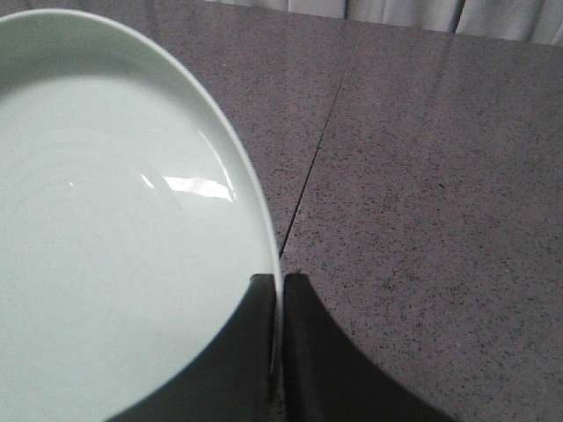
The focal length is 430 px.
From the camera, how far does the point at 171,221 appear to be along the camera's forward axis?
0.473 feet

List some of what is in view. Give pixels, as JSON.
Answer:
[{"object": "plate", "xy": [115, 221]}]

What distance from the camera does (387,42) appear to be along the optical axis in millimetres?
650

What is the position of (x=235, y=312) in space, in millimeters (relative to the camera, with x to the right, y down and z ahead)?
(-9, 25, 93)

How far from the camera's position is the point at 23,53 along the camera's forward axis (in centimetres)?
14.7

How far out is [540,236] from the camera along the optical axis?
14.75 inches

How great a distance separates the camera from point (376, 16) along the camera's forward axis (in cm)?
69.5

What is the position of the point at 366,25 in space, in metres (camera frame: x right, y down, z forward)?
(0.138, -0.269, 0.691)

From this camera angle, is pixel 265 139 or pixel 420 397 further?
pixel 265 139

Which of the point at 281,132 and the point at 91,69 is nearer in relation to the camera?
the point at 91,69

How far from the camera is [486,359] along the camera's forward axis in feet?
0.957

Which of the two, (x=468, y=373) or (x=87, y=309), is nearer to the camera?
(x=87, y=309)

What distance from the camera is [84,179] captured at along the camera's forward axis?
15.0 cm

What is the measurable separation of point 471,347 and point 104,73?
0.923ft

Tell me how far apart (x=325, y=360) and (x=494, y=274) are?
0.313 m

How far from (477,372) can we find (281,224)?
0.591 feet

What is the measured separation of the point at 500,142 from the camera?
1.553ft
